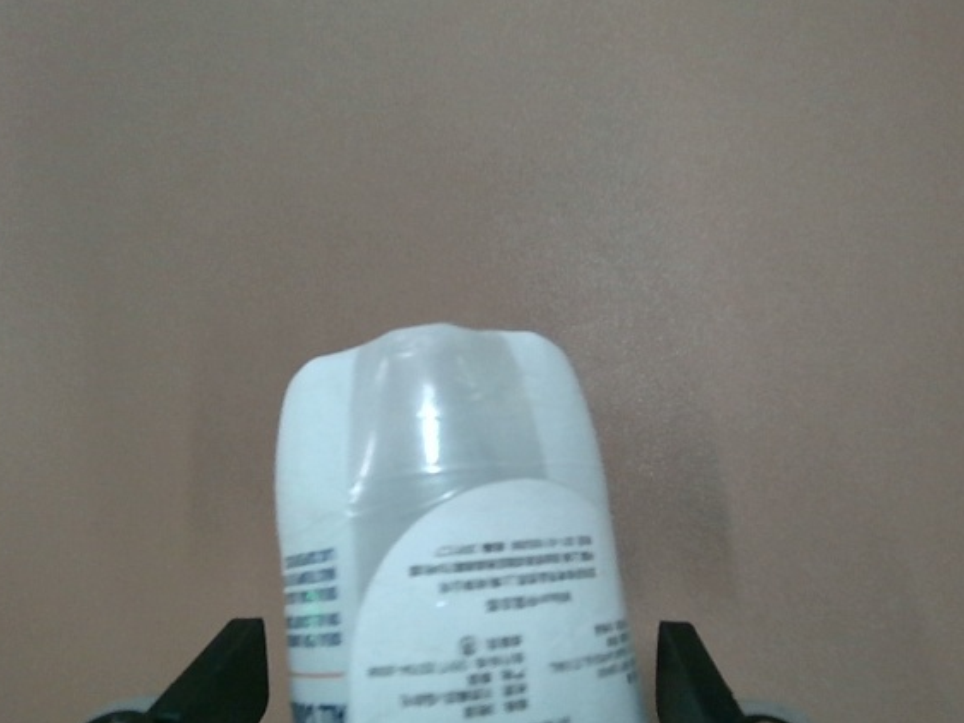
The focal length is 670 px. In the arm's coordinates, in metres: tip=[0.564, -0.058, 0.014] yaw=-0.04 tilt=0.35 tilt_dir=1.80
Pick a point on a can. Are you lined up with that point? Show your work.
Can: at (458, 591)
Going straight down, the gripper lands at: (462, 659)
Offset right in the image ≈ 0.009 m
Offset up in the image ≈ 0.017 m
Image right, in the arm's axes = (cos(yaw), sin(yaw)) = (cos(-0.04), sin(-0.04)) = (0.999, -0.040)
Image up, in the arm's axes = (-sin(yaw), cos(yaw)) = (0.040, 0.999)
Move = offset right × image right + offset up × image up = 0.009 × (0.999, -0.040) + 0.017 × (0.040, 0.999) = (0.010, 0.017) m
Target = tip + move = (0.564, -0.058) + (0.010, 0.017) = (0.574, -0.041) m
Distance to move = √(0.010² + 0.017²) = 0.01972 m
Lined up (within 0.02 m)? 0.01972 < 0.02, so yes
